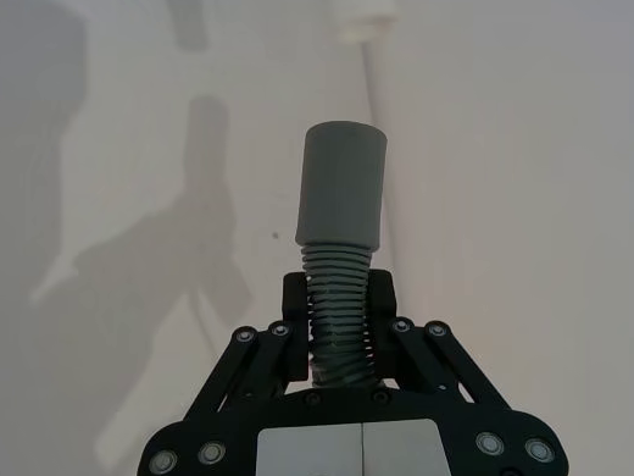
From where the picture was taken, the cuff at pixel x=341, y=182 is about 16.5 cm away.
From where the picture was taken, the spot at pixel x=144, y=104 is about 25.9 cm away.
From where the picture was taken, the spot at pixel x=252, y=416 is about 11.5 cm away.
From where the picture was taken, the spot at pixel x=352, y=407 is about 11.8 cm away.
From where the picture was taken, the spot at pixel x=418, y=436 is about 10.8 cm away.
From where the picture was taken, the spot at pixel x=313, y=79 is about 34.5 cm away.
